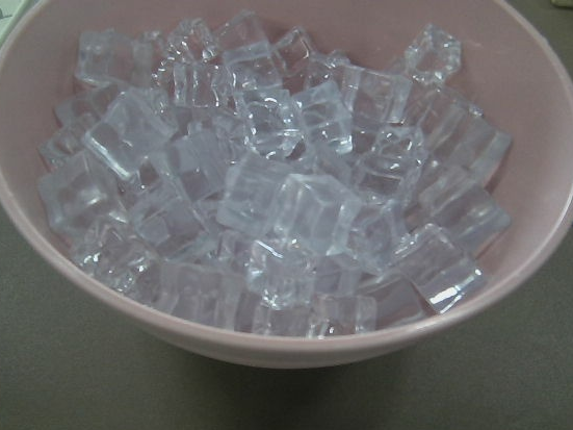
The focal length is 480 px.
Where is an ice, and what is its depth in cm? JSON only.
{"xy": [444, 273], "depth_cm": 16.7}
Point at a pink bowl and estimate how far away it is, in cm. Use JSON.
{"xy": [513, 75], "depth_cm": 19.6}
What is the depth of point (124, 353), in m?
0.215
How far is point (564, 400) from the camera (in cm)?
21.2
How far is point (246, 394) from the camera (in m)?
0.208
